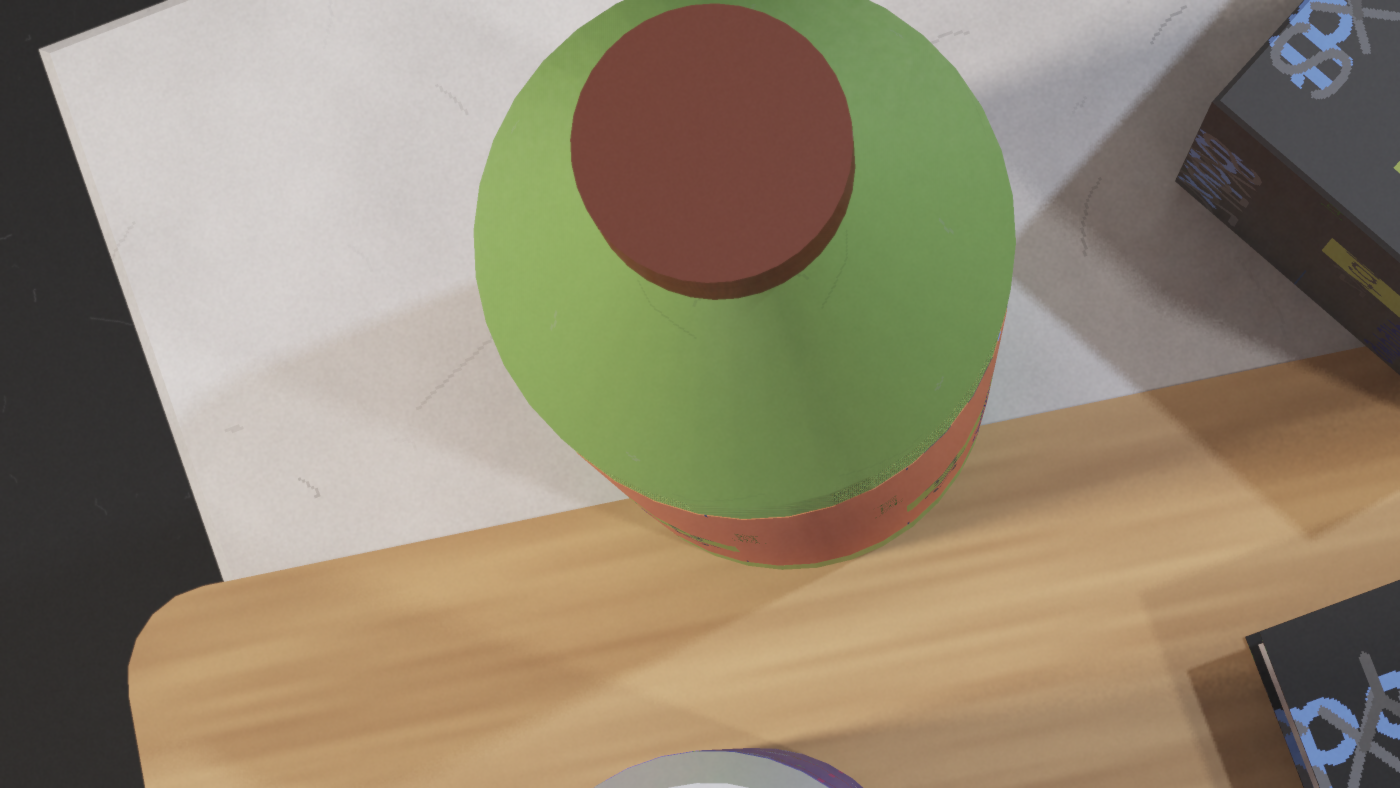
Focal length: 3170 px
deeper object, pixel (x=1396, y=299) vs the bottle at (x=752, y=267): pixel (x=1396, y=299)
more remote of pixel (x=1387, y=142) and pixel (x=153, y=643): pixel (x=153, y=643)
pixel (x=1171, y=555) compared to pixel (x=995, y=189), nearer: pixel (x=995, y=189)
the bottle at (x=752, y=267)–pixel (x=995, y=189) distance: 7 cm
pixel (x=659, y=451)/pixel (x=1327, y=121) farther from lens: pixel (x=1327, y=121)
